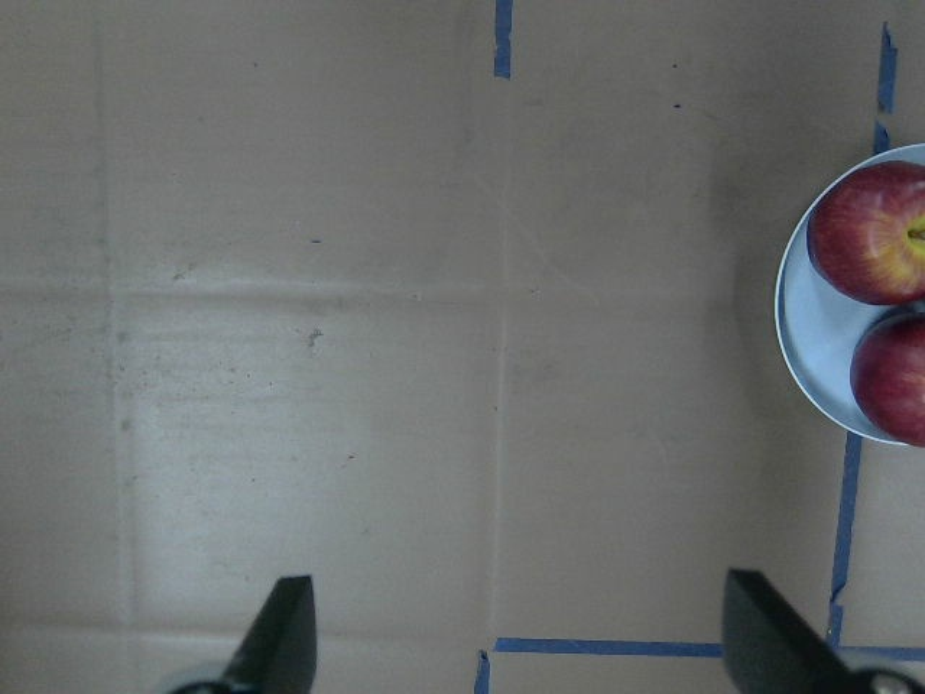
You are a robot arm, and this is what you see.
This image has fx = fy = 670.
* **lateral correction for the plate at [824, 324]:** right
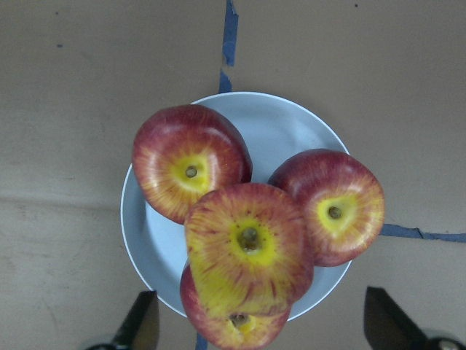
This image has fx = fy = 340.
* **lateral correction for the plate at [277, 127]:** right
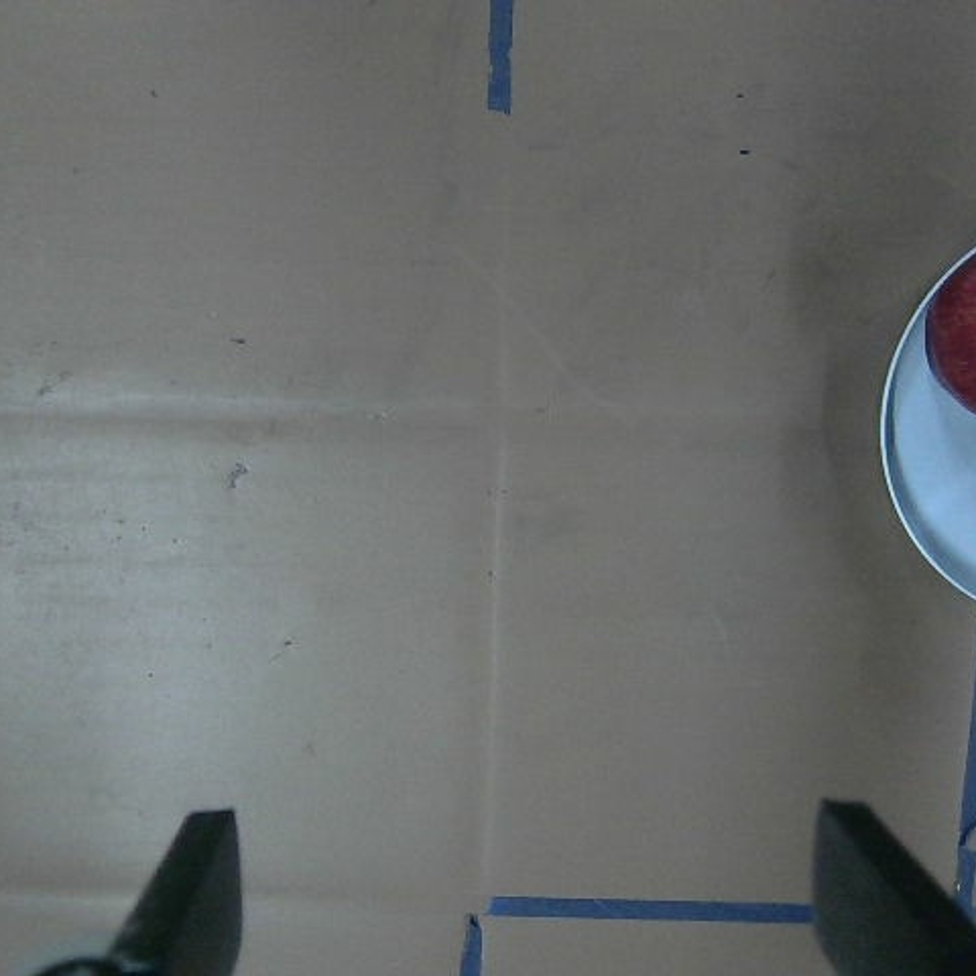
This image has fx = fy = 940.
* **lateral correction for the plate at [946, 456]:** right
